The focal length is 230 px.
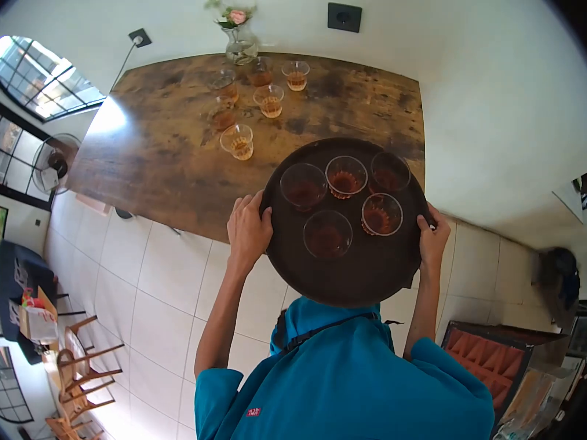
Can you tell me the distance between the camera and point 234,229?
1.256ft

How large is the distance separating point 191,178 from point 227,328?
1.127 feet

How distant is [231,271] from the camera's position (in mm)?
361

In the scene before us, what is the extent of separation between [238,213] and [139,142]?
18.04 inches

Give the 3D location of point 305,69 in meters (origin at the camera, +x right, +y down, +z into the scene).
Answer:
(0.037, -0.391, 0.491)

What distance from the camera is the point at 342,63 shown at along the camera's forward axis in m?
0.539

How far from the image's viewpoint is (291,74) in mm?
488

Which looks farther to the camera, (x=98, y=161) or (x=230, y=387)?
(x=98, y=161)

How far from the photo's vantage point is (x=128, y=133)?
55.2cm

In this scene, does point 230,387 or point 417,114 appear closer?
point 230,387

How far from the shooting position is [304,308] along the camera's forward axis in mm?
589

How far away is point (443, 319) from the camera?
4.450 feet

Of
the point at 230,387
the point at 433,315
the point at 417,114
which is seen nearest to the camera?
the point at 230,387

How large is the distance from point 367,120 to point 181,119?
0.504m

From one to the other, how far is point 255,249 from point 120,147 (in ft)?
1.959

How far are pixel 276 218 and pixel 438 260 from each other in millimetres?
323

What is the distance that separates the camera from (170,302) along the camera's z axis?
1433 mm

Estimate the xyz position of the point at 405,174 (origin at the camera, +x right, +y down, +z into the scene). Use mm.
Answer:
(230, -93, 412)

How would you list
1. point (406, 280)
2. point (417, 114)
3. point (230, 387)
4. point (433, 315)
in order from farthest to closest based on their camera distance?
point (417, 114) > point (406, 280) > point (433, 315) > point (230, 387)

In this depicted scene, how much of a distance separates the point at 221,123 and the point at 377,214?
0.408 m

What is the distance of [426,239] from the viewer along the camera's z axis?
1.206 ft

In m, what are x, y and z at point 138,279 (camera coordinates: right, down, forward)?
(-1.297, 0.505, 1.519)

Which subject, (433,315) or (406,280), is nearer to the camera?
(433,315)
